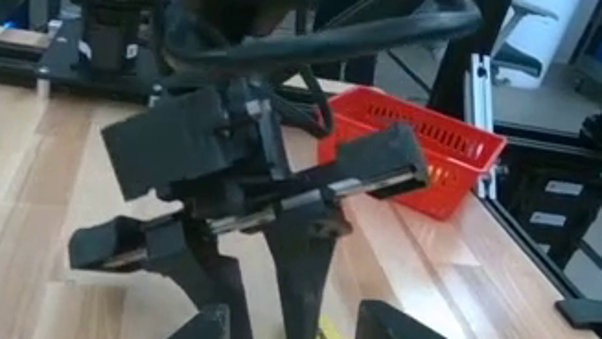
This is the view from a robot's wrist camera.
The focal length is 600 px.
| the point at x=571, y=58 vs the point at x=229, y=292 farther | point at x=571, y=58 |
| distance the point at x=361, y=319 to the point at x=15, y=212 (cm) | 35 |
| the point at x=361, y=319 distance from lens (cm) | 10 |
